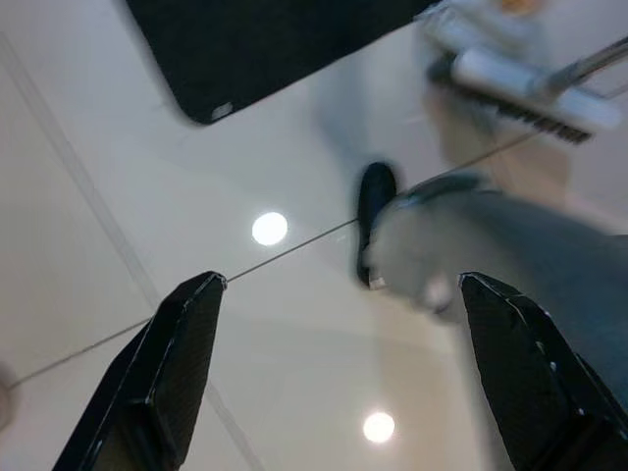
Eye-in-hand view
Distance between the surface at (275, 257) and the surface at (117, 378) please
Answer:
557 millimetres
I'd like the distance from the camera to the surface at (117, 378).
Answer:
69 millimetres
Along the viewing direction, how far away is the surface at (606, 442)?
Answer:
67 millimetres
